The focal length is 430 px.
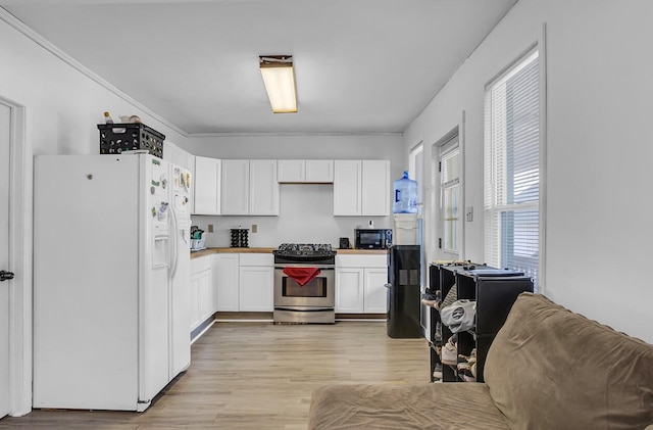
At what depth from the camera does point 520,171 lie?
2.58 m

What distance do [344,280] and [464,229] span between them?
2.46 m

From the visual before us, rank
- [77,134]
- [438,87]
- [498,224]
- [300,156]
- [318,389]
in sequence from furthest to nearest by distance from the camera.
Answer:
[300,156] > [438,87] > [77,134] > [498,224] > [318,389]

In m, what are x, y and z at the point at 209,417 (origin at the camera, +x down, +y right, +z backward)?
(1.33, -0.77, -2.83)

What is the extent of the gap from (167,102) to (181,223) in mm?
1756

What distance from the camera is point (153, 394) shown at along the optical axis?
301 centimetres

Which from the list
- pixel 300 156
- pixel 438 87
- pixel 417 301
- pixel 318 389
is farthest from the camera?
pixel 300 156

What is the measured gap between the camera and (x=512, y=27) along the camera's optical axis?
2.55 metres

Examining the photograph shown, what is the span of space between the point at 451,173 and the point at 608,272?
97.4 inches

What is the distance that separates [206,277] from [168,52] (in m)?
2.71

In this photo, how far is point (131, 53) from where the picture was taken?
10.8 ft

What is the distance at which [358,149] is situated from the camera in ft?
20.3

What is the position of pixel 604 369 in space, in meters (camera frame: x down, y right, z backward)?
(0.45, 0.81, -1.25)

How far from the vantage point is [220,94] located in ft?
14.2

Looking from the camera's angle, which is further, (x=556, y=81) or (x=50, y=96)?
(x=50, y=96)

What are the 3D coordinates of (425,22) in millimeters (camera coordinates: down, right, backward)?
(-1244, 645, -2789)

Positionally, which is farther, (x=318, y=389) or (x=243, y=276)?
(x=243, y=276)

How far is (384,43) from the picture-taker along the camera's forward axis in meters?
3.11

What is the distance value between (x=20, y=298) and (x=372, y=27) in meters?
2.93

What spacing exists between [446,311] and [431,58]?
2.05 m

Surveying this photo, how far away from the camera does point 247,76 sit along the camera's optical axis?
3.77 meters

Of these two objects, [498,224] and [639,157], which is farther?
[498,224]

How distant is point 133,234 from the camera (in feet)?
9.66
